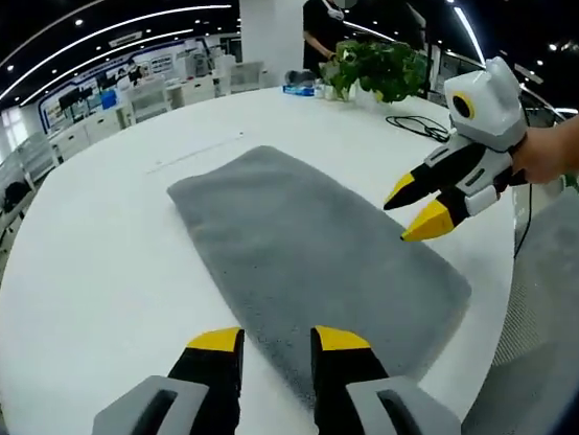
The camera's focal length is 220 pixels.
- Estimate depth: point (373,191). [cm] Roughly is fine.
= 31
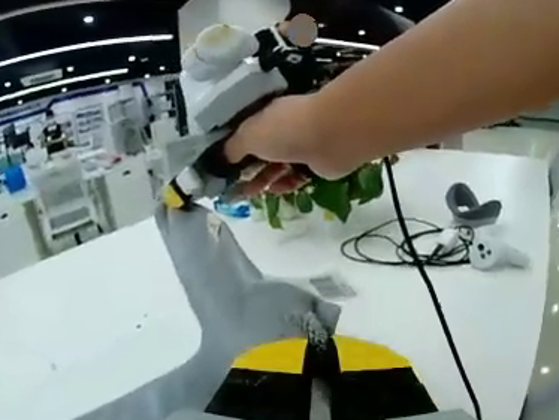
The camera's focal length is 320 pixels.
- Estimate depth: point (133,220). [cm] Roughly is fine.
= 273
